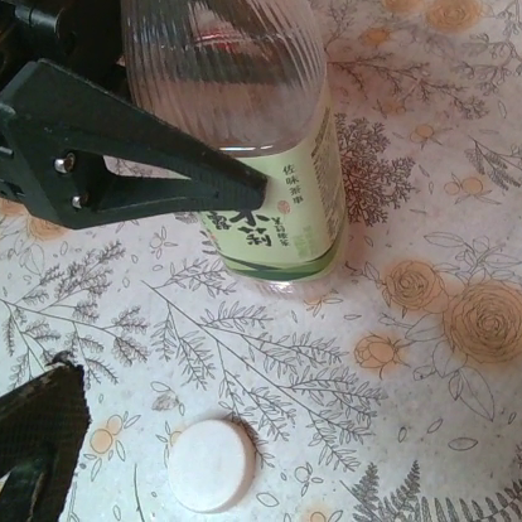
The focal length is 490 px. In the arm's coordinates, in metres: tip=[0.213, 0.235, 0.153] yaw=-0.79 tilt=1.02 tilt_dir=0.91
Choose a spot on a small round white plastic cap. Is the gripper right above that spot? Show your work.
Small round white plastic cap: pixel (212, 458)
Going straight down, the gripper lands at: (384, 460)
Offset right in the picture ≈ -0.079 m
Offset up in the picture ≈ 0.003 m
Picture right, in the arm's axes = (cos(yaw), sin(yaw)) = (cos(-0.79), sin(-0.79)) = (0.704, -0.710)
Picture up, in the arm's axes = (-sin(yaw), cos(yaw)) = (0.710, 0.704)
Move = offset right * picture right + offset up * picture up = -0.079 * (0.704, -0.710) + 0.003 * (0.710, 0.704) = (-0.053, 0.058) m
New position = tip + move = (0.213, 0.235) + (-0.053, 0.058) = (0.160, 0.293) m
Distance to move = sqrt((-0.053)^2 + 0.058^2) = 0.079 m
Lined up (within 0.02 m)? 0.079 >= 0.02, so no
